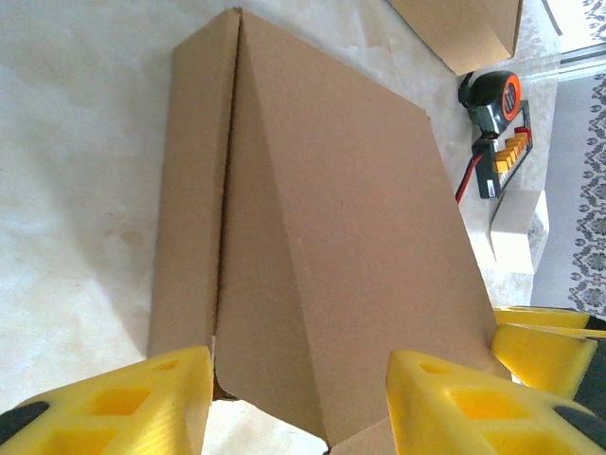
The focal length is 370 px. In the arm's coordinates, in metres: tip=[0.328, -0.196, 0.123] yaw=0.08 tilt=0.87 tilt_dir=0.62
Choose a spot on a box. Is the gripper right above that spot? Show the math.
Box: pixel (312, 218)
Where the gripper would land: (131, 296)
Offset right in the picture ≈ 0.032 m
Offset up in the picture ≈ 0.037 m
Picture right, in the arm's axes = (cos(yaw), sin(yaw)) = (cos(0.08), sin(0.08)) = (0.997, 0.080)
Picture up, in the arm's axes = (-sin(yaw), cos(yaw)) = (-0.080, 0.997)
Move = offset right × picture right + offset up × picture up = 0.032 × (0.997, 0.080) + 0.037 × (-0.080, 0.997) = (0.029, 0.039) m
New position = tip + move = (0.328, -0.196) + (0.029, 0.039) = (0.357, -0.157) m
Distance to move = √(0.029² + 0.039²) = 0.049 m
Lined up (within 0.02 m)? 0.049 ≥ 0.02, so no
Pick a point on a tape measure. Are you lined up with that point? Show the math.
Tape measure: pixel (492, 100)
Where the gripper would land: (131, 296)
Offset right in the picture ≈ 0.330 m
Offset up in the picture ≈ 0.151 m
Picture right, in the arm's axes = (cos(yaw), sin(yaw)) = (cos(0.08), sin(0.08)) = (0.997, 0.080)
Picture up, in the arm's axes = (-sin(yaw), cos(yaw)) = (-0.080, 0.997)
Move = offset right × picture right + offset up × picture up = 0.330 × (0.997, 0.080) + 0.151 × (-0.080, 0.997) = (0.317, 0.177) m
New position = tip + move = (0.328, -0.196) + (0.317, 0.177) = (0.645, -0.019) m
Distance to move = √(0.317² + 0.177²) = 0.363 m
Lined up (within 0.02 m)? 0.363 ≥ 0.02, so no
